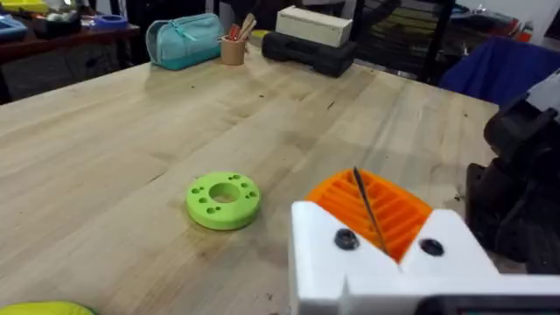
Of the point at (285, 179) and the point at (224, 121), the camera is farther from the point at (224, 121).
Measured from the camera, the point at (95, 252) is 31 cm away.
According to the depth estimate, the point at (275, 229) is 37 cm from the camera.
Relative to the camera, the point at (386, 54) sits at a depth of 155 cm.
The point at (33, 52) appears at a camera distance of 127 cm.
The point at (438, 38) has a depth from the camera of 144 cm.
